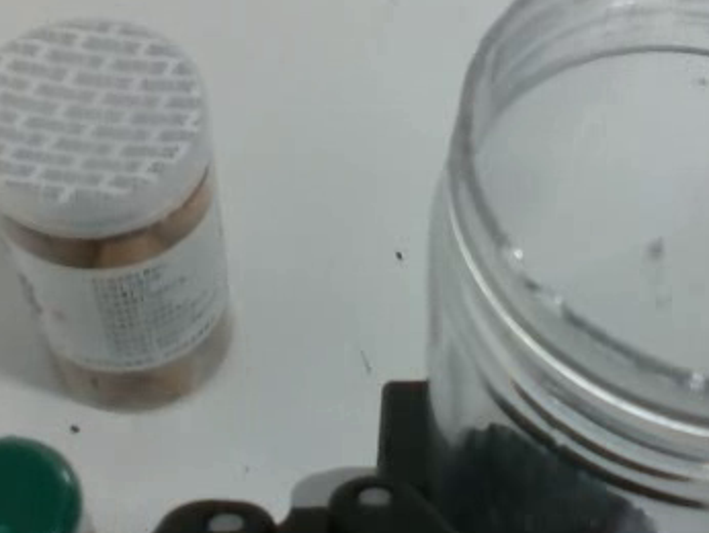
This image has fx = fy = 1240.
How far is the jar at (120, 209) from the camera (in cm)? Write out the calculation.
Actual size ≈ 5.8 cm
Opposite edges: (8, 249), (211, 177)
Size in the image = √((211 - 8)² + (249 - 177)²) = 215 px
Depth = focal length × actual size / size in the image = 1240 × 5.8 / 215 = 33.5 cm
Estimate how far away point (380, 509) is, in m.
0.141
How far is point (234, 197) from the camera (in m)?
0.466
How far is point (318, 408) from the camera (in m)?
0.421
